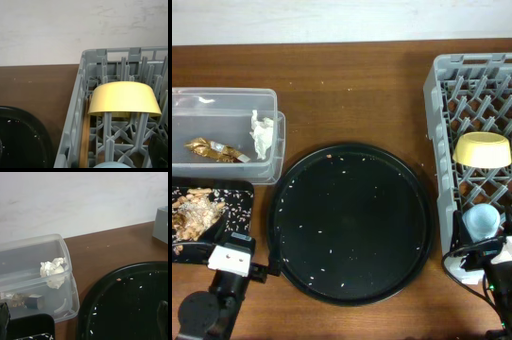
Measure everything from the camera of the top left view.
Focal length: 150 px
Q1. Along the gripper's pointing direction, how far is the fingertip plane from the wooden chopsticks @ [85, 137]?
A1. 15.1 cm

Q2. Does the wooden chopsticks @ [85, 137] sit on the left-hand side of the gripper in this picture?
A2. no

